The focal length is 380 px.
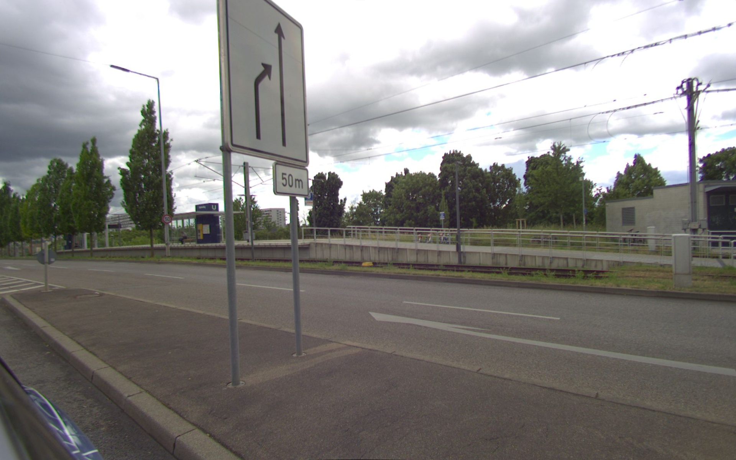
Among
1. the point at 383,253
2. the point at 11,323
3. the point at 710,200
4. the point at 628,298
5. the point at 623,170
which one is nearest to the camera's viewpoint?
the point at 11,323

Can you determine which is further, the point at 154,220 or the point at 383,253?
the point at 154,220

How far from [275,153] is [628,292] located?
8.42 meters

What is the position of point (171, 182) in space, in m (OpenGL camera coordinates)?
(-13.49, 3.16, -27.06)

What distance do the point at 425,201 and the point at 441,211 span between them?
19.8ft

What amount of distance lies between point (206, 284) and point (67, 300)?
4.11 m

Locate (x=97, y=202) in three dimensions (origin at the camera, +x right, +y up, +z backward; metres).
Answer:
(-22.37, 2.12, -32.36)

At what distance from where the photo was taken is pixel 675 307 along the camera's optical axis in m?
6.93

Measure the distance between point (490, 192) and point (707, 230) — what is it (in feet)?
85.6

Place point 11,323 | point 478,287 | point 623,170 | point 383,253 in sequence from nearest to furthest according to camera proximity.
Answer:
point 11,323 < point 478,287 < point 383,253 < point 623,170

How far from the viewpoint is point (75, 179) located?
36.0 m

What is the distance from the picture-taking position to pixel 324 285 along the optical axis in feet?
36.3

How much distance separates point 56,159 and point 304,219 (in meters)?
33.6

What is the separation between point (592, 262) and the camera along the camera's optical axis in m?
14.8

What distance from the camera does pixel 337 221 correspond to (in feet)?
189

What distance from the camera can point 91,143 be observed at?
1285 inches

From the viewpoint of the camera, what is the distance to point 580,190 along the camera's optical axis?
2899 cm

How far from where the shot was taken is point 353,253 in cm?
2195

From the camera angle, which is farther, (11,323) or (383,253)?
(383,253)

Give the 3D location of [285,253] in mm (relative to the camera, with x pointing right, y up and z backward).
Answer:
(-5159, -1579, -25564)

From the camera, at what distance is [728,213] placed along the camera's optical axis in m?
22.3

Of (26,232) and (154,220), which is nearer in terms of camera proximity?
(154,220)

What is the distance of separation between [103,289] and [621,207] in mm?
32956
